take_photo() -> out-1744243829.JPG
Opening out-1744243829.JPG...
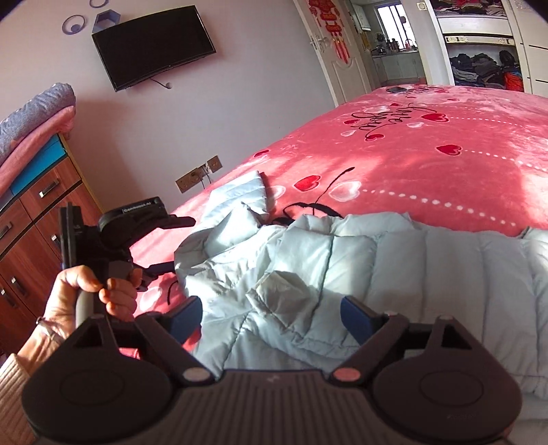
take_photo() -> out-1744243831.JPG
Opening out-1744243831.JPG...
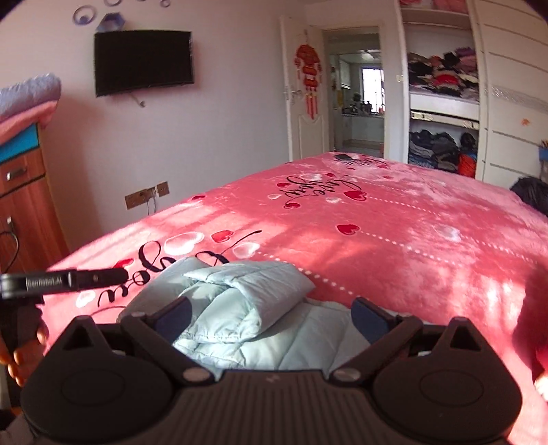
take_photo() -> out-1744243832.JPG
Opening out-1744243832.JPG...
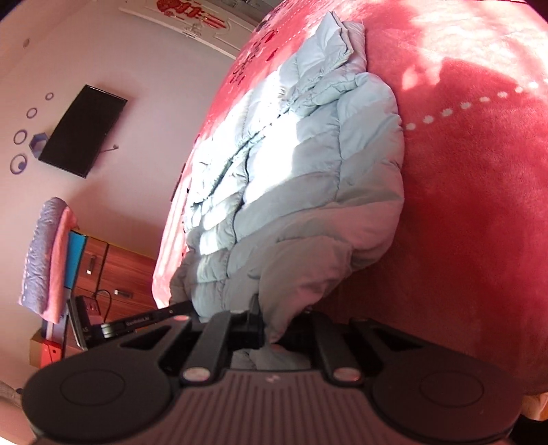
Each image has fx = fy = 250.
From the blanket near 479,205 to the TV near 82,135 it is 1.92 meters.
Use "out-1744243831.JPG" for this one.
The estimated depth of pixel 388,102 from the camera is 2.18 meters.
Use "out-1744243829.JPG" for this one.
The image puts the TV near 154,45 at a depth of 0.98 meters.
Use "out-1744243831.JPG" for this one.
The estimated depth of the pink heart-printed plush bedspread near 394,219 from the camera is 0.57 meters.
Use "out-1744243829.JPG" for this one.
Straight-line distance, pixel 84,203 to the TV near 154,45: 0.95 meters.
